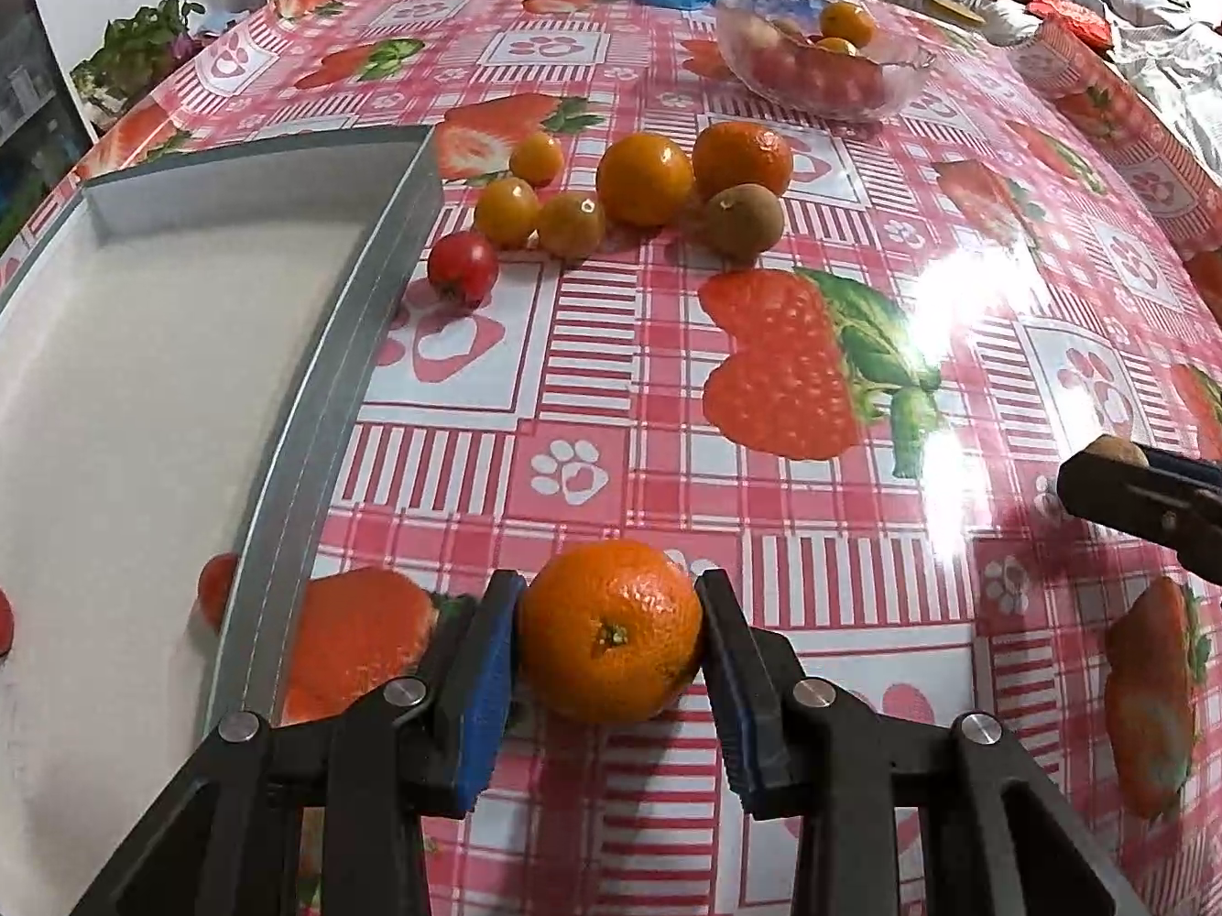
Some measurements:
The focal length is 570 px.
> To get the bowl at (867, 84) out of the picture by the longest sideways route, do I slide it right or left?
left
> For someone standing in front of the camera and facing it, is the tray at (154, 407) to their right or left?
right
